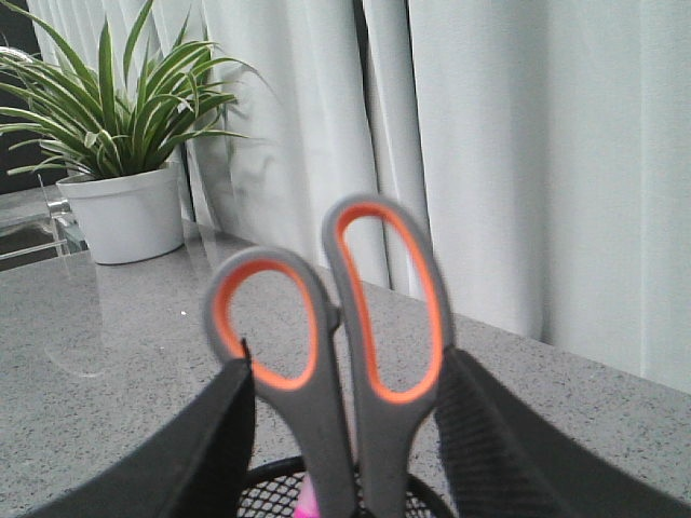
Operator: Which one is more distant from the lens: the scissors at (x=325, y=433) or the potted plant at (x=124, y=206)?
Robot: The potted plant is further away.
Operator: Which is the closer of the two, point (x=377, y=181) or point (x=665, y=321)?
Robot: That's point (x=665, y=321).
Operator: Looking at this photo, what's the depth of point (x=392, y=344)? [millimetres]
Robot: Estimated at 454 mm.
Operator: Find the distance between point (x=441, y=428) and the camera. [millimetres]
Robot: Roughly 103 mm.
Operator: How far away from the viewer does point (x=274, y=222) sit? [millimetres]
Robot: Point (x=274, y=222) sits about 770 mm away.
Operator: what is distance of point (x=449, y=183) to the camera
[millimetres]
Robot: About 470 mm from the camera.
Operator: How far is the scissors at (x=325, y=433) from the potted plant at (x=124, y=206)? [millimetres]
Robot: It comes to 739 mm.
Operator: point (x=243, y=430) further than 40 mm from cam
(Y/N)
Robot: Y
